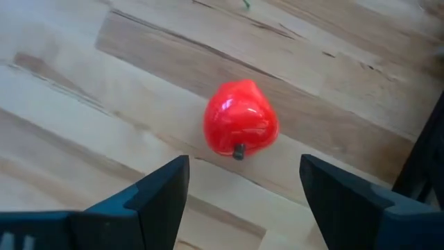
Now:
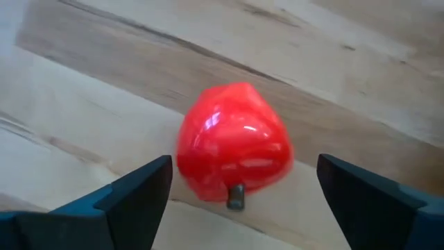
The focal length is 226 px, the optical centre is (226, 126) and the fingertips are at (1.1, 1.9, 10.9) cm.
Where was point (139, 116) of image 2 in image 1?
[177, 99]
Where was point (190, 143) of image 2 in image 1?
[212, 117]
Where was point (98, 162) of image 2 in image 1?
[147, 129]
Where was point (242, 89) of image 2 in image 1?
[248, 84]
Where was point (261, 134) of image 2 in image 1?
[257, 114]
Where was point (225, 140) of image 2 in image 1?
[234, 116]
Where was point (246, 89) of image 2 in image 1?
[250, 85]
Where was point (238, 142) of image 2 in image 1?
[243, 118]
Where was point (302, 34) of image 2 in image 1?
[295, 44]
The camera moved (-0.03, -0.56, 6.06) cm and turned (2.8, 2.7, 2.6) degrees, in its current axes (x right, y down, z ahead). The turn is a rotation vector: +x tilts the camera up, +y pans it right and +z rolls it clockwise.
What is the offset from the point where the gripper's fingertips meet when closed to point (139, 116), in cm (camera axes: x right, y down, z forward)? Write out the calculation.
Match in image 1: (177, 99)
Lens distortion: small
Without the rotation = (177, 99) rotated by (-2.8, -2.7, -2.6) degrees = (165, 112)
Disparity in x = 165 - 139 = 26 px
Pixels from centre = 165 - 226 = -61 px
Depth = (focal length * move right - pixels from centre * move ahead) / disparity = (226 * (-0.03) - (-61) * 6.06) / 26 = (-6.78 - (-369.66)) / 26 = 362.88 / 26 = 14.0 cm
Right of the camera = (x - centre x) * depth / focal length = (139 - 226) * 14.0 / 226 = -5.4 cm
Down from the camera = (y - centre y) * depth / focal length = (116 - 126) * 14.0 / 226 = -0.6 cm
Offset = (right, down, depth) - fingertips = (-5.4, -0.6, 14.0) - (1.1, 1.9, 10.9) = (-6.5, -2.5, 3.1) cm
Between the fingers? no
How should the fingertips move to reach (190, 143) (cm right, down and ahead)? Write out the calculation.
Match in image 1: (212, 117)
Lens distortion: small
Without the rotation = (212, 117) rotated by (-2.8, -2.7, -2.6) degrees = (201, 129)
Disparity in y = 129 - 143 = -14 px
Pixels from centre = 129 - 126 = 3 px
Depth = (focal length * move down - pixels from centre * move ahead) / disparity = (226 * (-0.56) - 3 * 6.06) / (-14) = (-126.56 - 18.18) / (-14) = -144.74 / (-14) = 10.3 cm
Right of the camera = (x - centre x) * depth / focal length = (190 - 226) * 10.3 / 226 = -1.6 cm
Down from the camera = (y - centre y) * depth / focal length = (143 - 126) * 10.3 / 226 = 0.8 cm
Offset = (right, down, depth) - fingertips = (-1.6, 0.8, 10.3) - (1.1, 1.9, 10.9) = (-2.7, -1.1, -0.6) cm
Between the fingers? maybe
